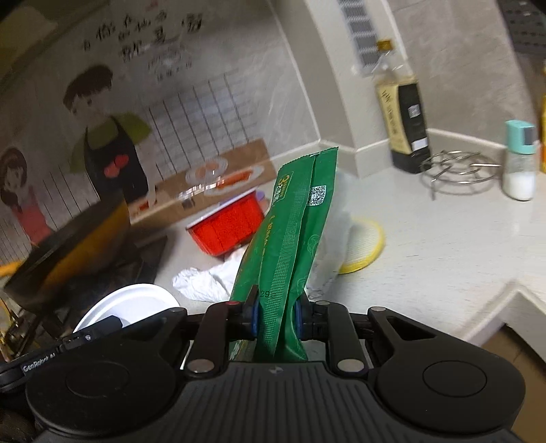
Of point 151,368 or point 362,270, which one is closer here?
point 151,368

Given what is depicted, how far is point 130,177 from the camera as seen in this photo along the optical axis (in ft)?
1.940

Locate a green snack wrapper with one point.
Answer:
[297,218]

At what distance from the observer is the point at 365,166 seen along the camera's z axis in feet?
1.616

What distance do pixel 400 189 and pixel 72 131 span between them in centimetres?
79.8

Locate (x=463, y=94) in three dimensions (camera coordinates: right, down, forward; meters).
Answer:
(0.351, -0.252, 0.328)

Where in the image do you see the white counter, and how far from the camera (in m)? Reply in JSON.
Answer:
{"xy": [427, 245], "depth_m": 0.271}

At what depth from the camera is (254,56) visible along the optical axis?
532mm

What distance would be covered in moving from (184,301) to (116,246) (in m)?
0.160

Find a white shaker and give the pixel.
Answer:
(519,167)

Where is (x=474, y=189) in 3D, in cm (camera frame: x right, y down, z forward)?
(32.7, -6.5, 32.1)

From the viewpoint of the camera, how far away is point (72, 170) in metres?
0.534

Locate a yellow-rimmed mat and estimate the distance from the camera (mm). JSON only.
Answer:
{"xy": [365, 245], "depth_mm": 317}

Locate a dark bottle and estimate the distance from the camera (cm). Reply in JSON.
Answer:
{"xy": [404, 119], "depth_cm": 38.5}

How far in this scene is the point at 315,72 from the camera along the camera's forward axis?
1.591 ft

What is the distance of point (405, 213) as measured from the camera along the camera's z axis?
0.343m

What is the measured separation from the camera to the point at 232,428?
0.036 metres

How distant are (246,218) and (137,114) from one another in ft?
1.472

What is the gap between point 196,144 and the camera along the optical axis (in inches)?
23.58

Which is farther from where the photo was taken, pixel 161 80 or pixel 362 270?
pixel 161 80

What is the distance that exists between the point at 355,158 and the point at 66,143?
74.5 cm

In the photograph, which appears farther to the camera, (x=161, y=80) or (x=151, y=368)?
(x=161, y=80)

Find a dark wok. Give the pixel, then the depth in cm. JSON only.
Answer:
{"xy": [72, 245], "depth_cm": 26.4}
